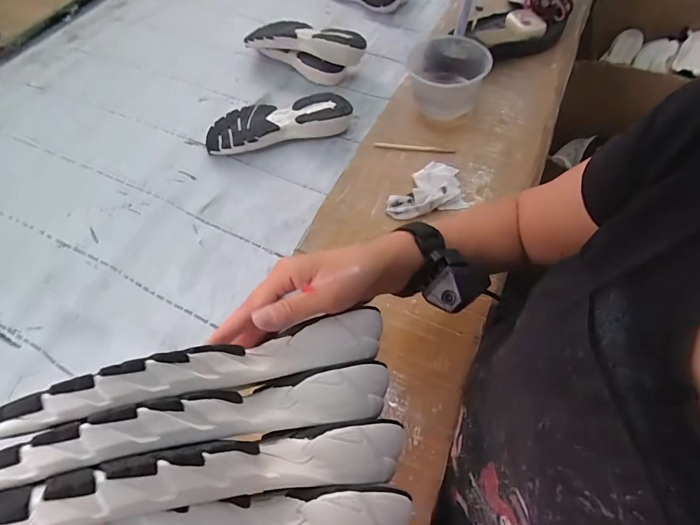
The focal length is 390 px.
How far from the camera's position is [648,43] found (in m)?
1.350

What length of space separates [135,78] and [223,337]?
2.472ft

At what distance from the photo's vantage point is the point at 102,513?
0.541ft

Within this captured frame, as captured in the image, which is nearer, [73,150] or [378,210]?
[378,210]

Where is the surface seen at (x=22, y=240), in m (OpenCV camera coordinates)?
(-0.488, -0.032, 0.596)

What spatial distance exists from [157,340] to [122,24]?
77.1 cm

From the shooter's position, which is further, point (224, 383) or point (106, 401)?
point (224, 383)

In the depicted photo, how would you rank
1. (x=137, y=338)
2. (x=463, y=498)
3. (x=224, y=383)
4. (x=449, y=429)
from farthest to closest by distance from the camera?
(x=137, y=338) → (x=449, y=429) → (x=463, y=498) → (x=224, y=383)

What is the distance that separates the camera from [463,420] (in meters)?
0.366

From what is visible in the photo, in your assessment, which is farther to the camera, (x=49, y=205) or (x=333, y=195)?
(x=49, y=205)

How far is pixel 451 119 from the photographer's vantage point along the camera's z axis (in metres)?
0.655

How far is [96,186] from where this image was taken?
0.645 m

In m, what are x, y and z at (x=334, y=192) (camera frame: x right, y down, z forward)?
(-0.022, -0.101, 0.567)

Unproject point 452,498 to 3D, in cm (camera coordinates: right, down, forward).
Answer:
(9.7, 22.3, 36.4)

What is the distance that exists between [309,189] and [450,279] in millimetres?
383

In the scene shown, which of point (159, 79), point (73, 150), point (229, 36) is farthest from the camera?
point (229, 36)

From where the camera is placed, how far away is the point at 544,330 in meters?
0.228

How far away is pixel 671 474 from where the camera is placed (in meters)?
0.159

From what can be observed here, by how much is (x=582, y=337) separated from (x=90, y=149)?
0.790m

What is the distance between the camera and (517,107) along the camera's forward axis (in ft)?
2.195

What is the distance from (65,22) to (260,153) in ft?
2.193

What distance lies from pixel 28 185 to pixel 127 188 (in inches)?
6.55

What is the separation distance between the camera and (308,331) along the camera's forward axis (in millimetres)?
281
